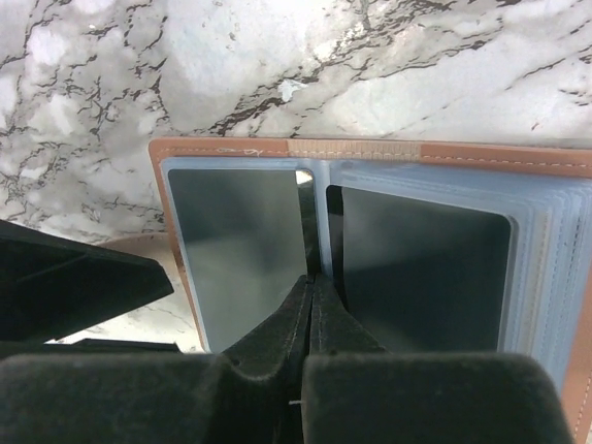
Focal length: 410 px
How much distance separates the camera from the card holder at <562, 216>? Use cm. Number only. Answer: 10.0
What direction, left or right, puts the gripper in line with the card holder at <562, 216>? Answer: right
